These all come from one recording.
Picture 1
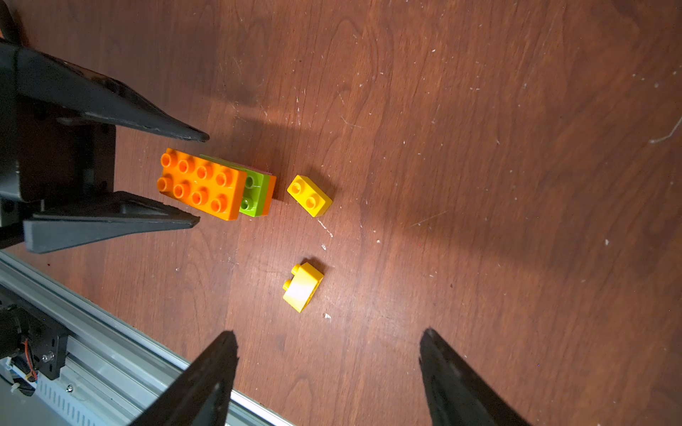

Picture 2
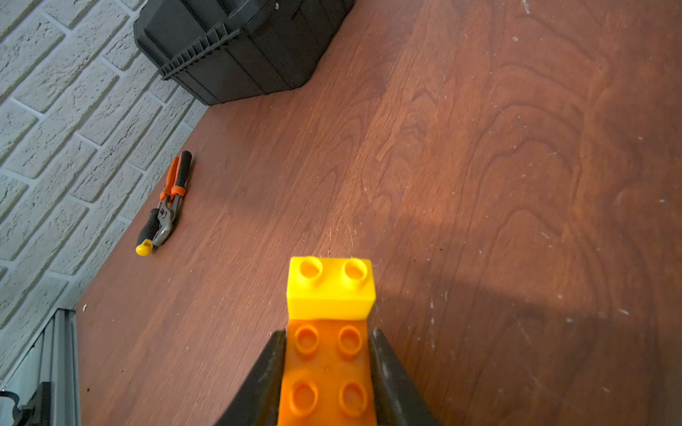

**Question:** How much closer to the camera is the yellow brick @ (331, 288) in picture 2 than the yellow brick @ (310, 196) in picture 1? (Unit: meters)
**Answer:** 0.097 m

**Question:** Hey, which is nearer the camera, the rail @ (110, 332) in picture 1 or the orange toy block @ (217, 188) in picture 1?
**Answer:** the orange toy block

